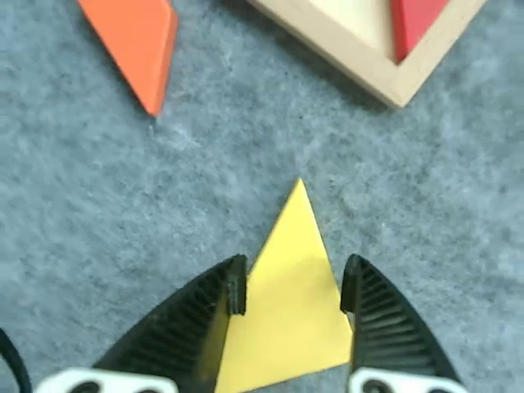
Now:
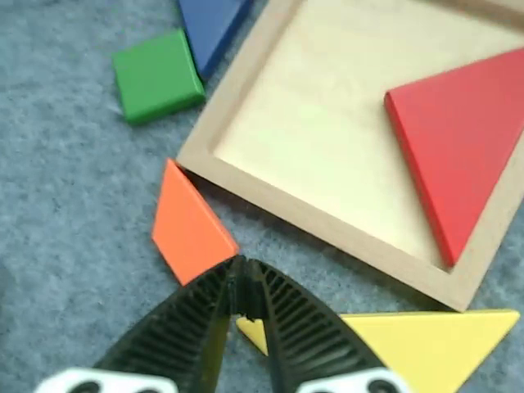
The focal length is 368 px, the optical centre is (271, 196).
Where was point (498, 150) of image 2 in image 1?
out of view
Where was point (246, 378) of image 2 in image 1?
[177, 159]
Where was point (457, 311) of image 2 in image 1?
[396, 106]
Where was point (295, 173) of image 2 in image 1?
out of view
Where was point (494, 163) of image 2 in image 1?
out of view
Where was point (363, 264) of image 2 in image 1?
[313, 54]
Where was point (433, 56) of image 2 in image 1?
out of view
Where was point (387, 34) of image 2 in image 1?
out of view
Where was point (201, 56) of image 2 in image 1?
out of view
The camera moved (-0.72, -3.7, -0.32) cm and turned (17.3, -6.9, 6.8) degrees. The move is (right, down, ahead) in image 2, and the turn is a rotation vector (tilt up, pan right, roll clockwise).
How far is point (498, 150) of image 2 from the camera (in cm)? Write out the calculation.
In image 1: out of view, so can't triangulate
Depth ≈ 12.9 cm
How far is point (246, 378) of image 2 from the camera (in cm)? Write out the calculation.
In image 1: (177, 159)
Lens distortion: small
Corrected for the turn = (177, 159) rotated by (-17.3, 6.9, -6.8) degrees = (225, 280)
Parallax in y = 280 - 378 = -98 px
Pixels from centre = 280 - 196 = 84 px
Depth = (focal length · move down - pixels from centre · move ahead) / parallax = (368 · (-3.7) - 84 · (-0.32)) / (-98) = (-1361.6 - (-26.88)) / (-98) = -1334.72 / (-98) = 13.6 cm
